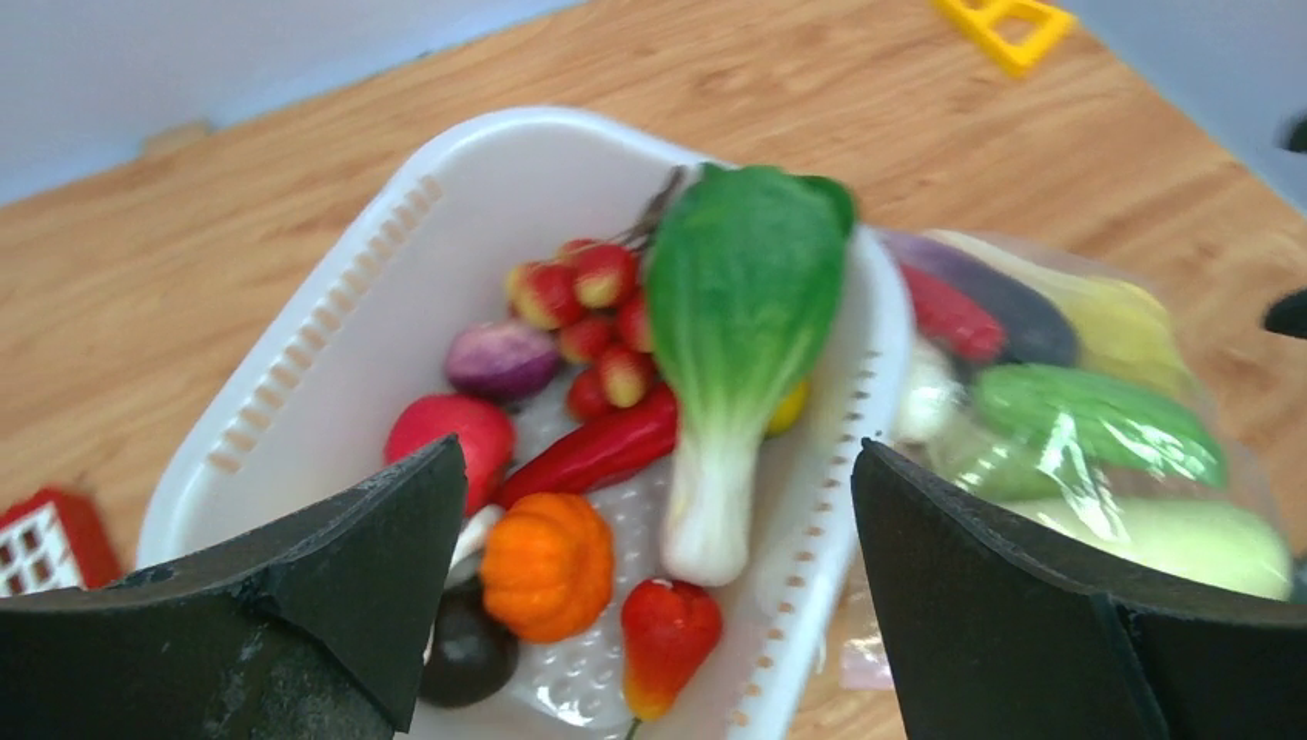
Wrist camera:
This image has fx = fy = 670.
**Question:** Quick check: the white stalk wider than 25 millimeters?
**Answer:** yes

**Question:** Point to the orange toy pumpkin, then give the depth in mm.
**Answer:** (544,561), 349 millimeters

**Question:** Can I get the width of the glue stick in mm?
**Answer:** I can't see the glue stick here.

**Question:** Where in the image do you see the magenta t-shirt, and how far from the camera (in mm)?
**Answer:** I don't see the magenta t-shirt anywhere in the frame.

